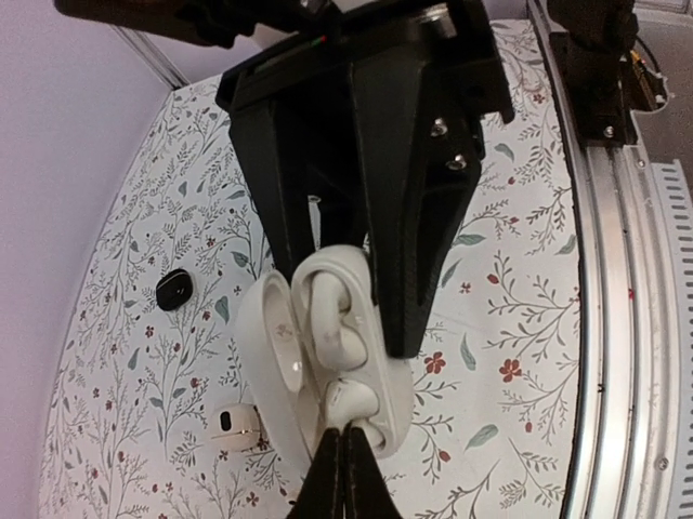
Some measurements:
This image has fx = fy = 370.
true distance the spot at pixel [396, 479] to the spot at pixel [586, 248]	0.254 meters
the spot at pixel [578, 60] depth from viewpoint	0.299 meters
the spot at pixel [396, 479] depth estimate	0.259 meters
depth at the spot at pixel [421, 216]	0.118 meters
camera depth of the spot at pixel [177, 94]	0.672 meters
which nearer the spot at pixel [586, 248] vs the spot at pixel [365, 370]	the spot at pixel [365, 370]
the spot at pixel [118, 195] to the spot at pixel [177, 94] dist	0.248 meters
